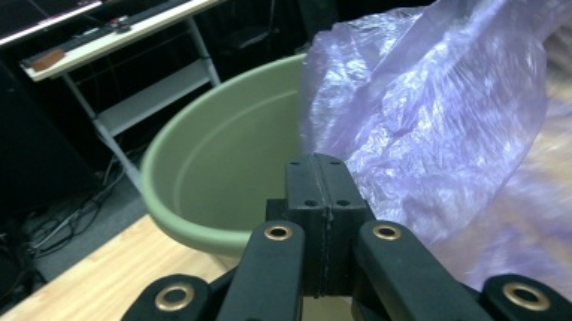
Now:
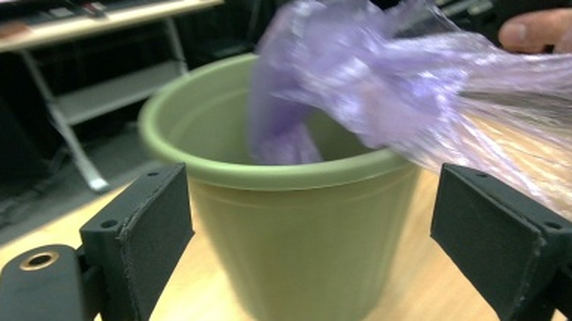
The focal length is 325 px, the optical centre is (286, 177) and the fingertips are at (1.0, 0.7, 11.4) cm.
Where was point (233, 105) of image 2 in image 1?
[247, 122]
